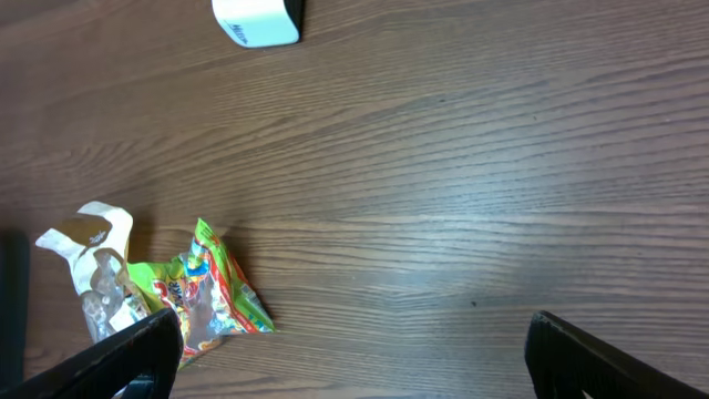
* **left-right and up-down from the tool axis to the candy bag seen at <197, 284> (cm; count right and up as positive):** (-16.1, -16.5)
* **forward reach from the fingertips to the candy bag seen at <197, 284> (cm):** 22.8
